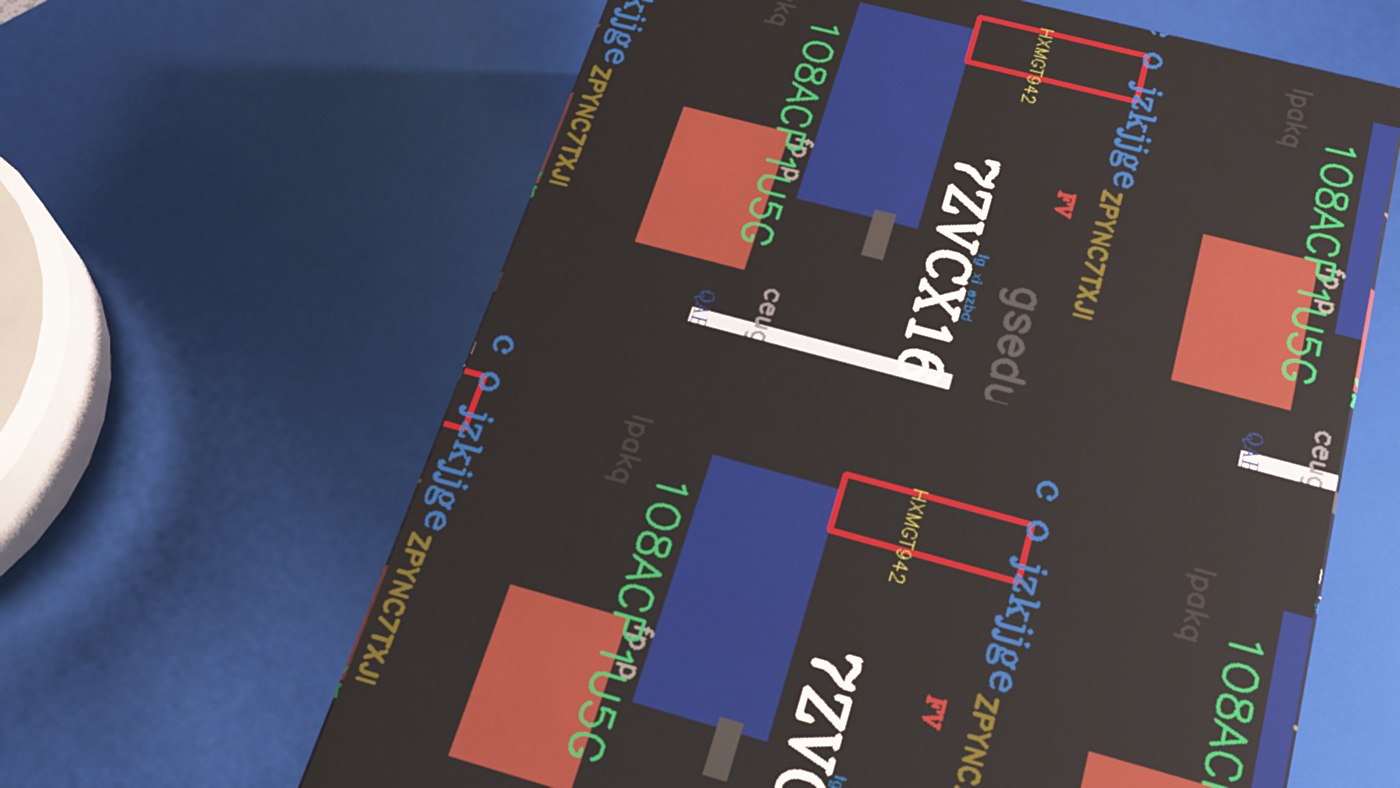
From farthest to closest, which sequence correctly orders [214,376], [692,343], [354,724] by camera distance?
[214,376]
[692,343]
[354,724]

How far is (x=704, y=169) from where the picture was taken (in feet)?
1.168

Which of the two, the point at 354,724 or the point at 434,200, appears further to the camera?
the point at 434,200

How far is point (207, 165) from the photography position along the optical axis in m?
0.430

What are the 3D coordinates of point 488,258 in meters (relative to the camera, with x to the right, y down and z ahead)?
(-0.048, -0.031, 0.418)

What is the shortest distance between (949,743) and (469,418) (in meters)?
0.104

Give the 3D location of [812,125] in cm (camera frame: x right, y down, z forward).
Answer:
(2.2, -5.3, 35.9)

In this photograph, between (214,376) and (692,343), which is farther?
(214,376)

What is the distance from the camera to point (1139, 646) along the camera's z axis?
31.5cm

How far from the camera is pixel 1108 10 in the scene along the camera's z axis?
442mm

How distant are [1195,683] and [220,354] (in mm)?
223

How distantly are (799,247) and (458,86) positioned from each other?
12.6 cm

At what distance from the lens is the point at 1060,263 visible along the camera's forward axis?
346 mm

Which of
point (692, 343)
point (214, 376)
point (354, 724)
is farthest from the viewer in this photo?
point (214, 376)

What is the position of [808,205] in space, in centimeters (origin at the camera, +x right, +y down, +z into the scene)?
(2.1, -3.6, 35.2)

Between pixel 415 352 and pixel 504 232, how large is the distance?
0.117 ft

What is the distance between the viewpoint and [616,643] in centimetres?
31.7

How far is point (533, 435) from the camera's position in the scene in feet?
1.095

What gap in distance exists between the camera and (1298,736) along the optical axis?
36.9 cm

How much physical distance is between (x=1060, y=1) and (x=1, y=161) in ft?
0.810

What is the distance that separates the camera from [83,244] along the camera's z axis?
0.423m

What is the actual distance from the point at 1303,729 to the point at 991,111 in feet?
0.457
